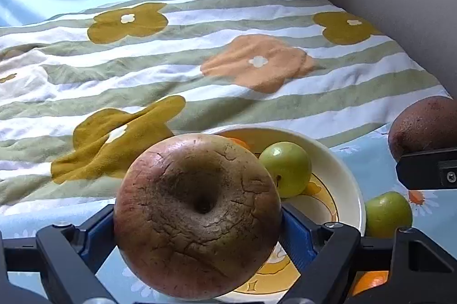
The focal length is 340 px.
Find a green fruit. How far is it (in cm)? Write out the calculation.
Pixel: (288, 163)
Opposite edges: (275, 143), (302, 191)
Apparent size = sqrt((302 - 275)**2 + (191 - 143)**2) = 55 px
Actual size ~ 5.3 cm
Distance = focal length * actual size / apparent size = 340 * 5.3 / 55 = 32.8 cm
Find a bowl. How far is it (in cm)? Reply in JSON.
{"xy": [330, 198], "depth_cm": 32.1}
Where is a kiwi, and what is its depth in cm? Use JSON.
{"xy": [436, 122], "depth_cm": 13.8}
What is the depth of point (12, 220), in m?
0.332
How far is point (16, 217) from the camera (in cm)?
33.4
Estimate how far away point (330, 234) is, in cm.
9.9
